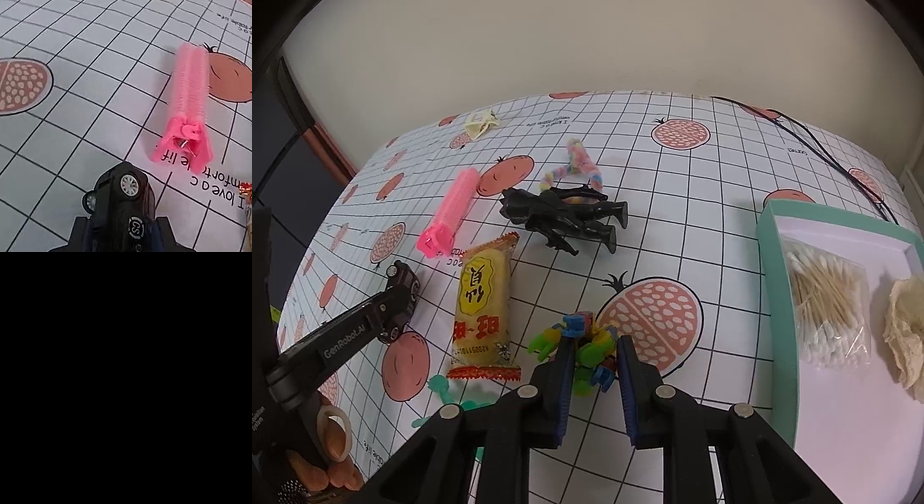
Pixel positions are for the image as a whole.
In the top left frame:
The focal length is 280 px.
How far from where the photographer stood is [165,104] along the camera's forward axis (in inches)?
7.92

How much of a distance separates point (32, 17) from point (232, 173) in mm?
221

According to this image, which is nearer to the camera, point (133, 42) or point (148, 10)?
point (133, 42)

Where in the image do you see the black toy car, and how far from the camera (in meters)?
(118, 242), 0.107 meters

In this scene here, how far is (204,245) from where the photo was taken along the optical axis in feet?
0.472

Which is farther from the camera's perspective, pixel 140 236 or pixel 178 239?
pixel 178 239

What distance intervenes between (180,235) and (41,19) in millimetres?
221

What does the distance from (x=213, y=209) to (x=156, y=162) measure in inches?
1.81

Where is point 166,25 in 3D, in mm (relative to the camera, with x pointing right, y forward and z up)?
(40, 266, 101)

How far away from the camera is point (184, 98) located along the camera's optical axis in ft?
0.572

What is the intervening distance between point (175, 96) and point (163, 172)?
0.049m

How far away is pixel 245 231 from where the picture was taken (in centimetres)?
15.2

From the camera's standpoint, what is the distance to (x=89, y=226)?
0.108 meters

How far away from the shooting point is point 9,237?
0.129 m

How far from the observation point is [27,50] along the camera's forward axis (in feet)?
0.708

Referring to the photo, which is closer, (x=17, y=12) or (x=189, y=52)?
(x=189, y=52)

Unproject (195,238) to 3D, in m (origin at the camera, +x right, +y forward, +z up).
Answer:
(0.040, 0.146, -0.063)

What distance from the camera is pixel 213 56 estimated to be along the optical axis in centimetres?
24.8
